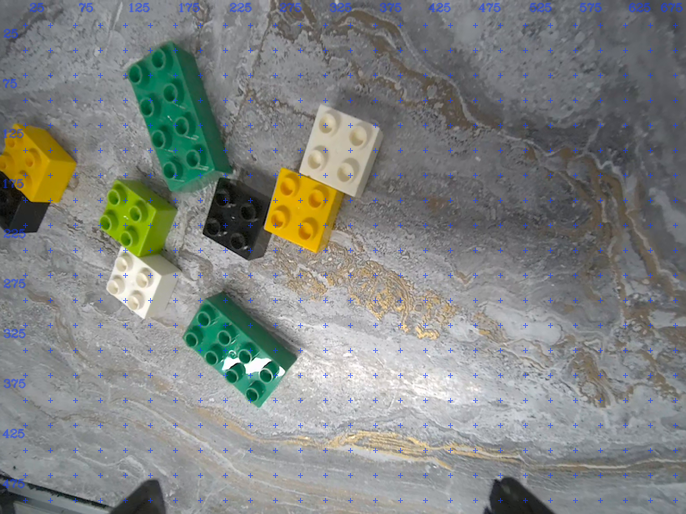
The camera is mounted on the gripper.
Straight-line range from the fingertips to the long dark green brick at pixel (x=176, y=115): 19 cm.
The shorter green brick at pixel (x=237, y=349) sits 13 cm from the gripper's fingertips.
